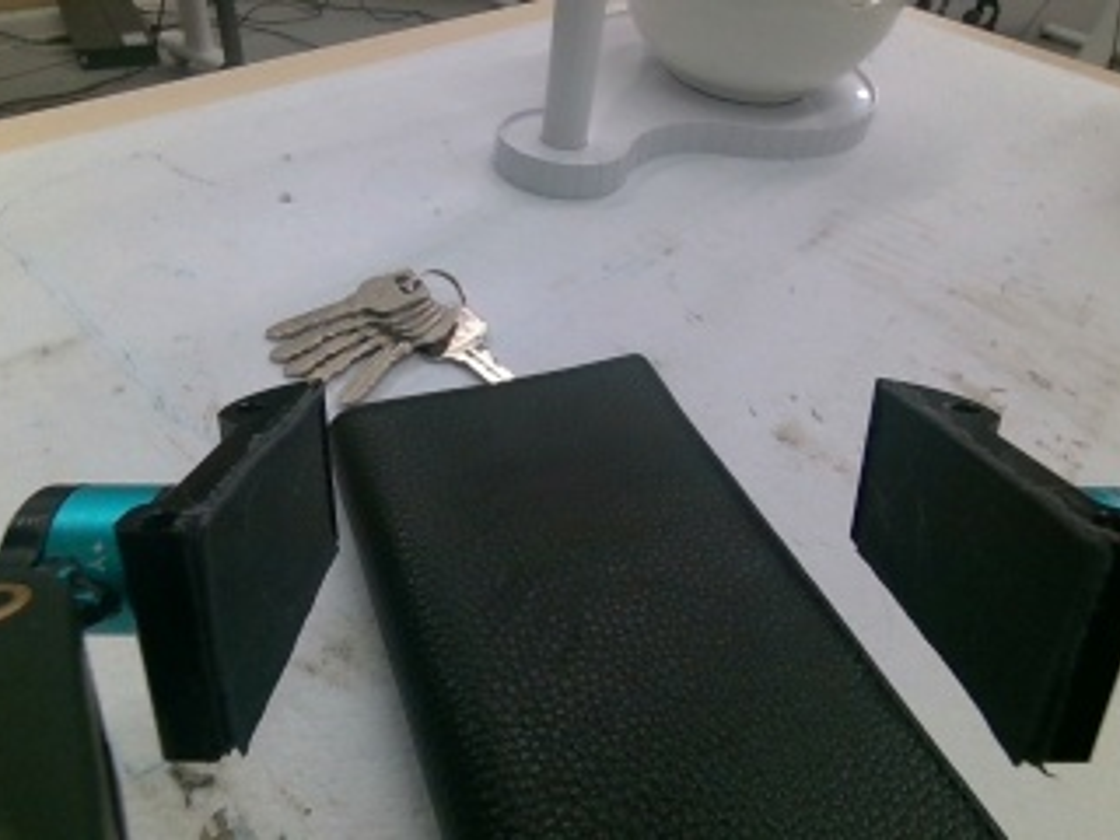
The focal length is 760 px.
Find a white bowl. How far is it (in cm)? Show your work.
Position in the image: (757, 50)
Edge pixels: (652, 52), (869, 52)
Span in the image = 869 - 652 = 217 px
Actual span ≈ 10.1 cm
Distance = focal length × actual span / span in the image = 760 × 10.1 / 217 = 35.4 cm
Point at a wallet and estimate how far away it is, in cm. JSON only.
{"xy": [649, 694], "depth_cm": 14.9}
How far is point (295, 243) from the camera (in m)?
0.28
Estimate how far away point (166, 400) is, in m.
0.22
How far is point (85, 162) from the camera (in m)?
0.30
